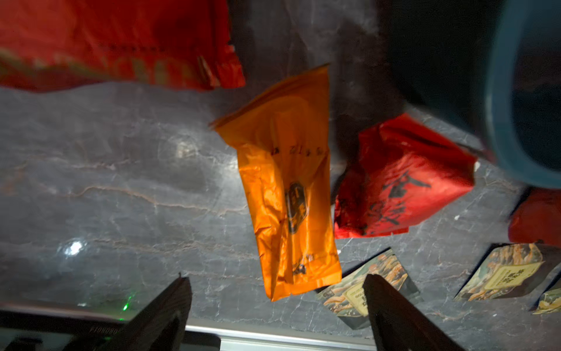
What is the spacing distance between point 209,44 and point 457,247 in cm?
24.1

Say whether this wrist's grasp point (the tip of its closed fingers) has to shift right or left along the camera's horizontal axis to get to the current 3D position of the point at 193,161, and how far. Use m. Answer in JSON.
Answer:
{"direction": "left", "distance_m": 0.051}

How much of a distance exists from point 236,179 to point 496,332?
0.40m

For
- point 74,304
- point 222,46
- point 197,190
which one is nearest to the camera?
point 222,46

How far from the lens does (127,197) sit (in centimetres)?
12.4

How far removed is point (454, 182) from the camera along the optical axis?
7.9 cm

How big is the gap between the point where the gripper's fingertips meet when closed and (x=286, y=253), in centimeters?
3.5

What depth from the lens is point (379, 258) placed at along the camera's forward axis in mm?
172

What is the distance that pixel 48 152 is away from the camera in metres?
0.11

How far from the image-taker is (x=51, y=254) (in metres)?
0.14

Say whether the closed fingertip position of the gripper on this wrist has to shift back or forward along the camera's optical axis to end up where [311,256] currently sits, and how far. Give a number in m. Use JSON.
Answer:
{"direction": "forward", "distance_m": 0.025}

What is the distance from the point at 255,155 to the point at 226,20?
2.24 inches

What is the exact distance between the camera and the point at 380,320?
8.4cm

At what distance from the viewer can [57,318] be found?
0.18 meters

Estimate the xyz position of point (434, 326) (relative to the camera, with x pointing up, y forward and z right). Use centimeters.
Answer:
(-4.6, 6.4, 5.1)

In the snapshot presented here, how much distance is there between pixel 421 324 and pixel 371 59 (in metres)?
0.11

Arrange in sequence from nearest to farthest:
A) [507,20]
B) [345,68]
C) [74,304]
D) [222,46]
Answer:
[507,20] < [222,46] < [345,68] < [74,304]

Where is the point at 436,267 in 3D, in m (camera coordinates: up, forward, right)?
(-0.083, 0.188, 0.151)

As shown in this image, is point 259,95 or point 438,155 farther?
point 259,95

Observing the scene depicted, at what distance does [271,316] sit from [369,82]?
20.8cm

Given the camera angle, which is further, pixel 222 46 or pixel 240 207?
pixel 240 207

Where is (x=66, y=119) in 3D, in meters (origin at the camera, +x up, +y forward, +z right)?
(0.026, 0.101, -0.109)

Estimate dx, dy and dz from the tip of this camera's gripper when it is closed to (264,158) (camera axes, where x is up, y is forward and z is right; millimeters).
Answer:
(59, 16, -8)

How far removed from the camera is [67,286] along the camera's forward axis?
0.15m

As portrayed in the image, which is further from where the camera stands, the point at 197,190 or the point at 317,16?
the point at 197,190

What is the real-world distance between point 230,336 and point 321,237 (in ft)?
0.56

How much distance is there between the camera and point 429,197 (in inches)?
3.33
